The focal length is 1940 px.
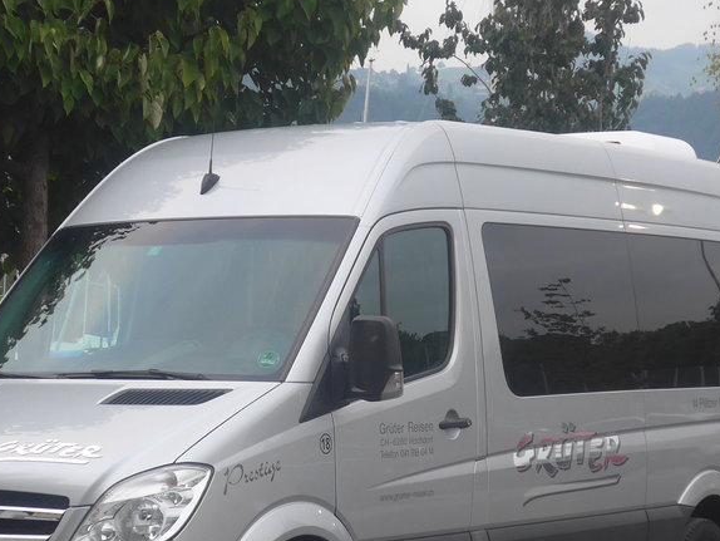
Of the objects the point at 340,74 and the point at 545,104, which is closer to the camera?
the point at 340,74

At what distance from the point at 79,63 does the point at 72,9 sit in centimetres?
33

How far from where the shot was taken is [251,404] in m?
7.64

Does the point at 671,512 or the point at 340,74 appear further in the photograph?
the point at 340,74

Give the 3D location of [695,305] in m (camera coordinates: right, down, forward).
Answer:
(1.90, 0.20, 10.98)

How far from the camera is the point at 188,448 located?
7321mm

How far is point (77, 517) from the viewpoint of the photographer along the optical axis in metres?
7.20

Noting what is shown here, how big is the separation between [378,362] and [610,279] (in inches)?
104

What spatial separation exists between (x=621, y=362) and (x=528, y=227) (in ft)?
3.43

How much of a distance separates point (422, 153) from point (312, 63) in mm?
4952

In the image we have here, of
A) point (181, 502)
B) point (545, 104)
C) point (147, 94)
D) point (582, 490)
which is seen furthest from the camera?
point (545, 104)

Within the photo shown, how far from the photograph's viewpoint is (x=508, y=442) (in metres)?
9.06

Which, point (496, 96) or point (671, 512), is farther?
point (496, 96)

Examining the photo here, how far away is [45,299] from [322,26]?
5.05 m

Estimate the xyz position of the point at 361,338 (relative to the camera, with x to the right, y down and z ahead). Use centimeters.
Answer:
(1, 27, 784)

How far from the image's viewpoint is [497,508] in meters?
8.97

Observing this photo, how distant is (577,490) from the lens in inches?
378

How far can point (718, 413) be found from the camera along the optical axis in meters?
11.0

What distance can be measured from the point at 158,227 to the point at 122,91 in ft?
11.0

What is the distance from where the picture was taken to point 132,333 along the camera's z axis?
842 centimetres

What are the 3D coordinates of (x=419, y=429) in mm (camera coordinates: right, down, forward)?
(261, 698, 8473)

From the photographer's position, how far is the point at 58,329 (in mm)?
8672

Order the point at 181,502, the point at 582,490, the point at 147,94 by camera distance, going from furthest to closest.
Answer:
1. the point at 147,94
2. the point at 582,490
3. the point at 181,502
